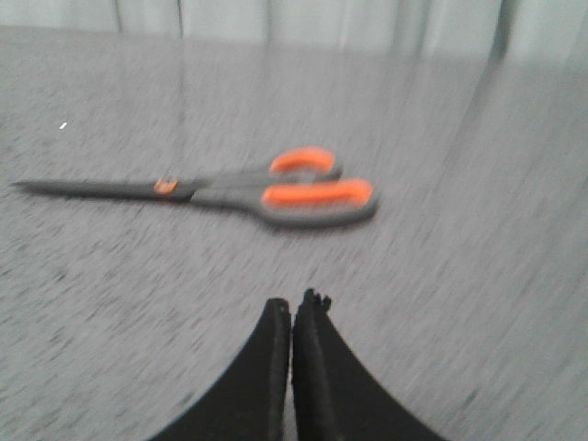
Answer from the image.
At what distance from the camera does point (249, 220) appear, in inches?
Approx. 10.0 inches

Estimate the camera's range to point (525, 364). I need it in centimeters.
Approx. 18.6 centimeters

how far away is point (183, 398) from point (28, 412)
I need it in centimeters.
Approx. 4.9 centimeters

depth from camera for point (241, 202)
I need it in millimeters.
Approx. 252 millimeters

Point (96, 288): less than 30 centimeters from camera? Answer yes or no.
Yes

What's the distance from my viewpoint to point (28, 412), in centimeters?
Approx. 14.8 centimeters

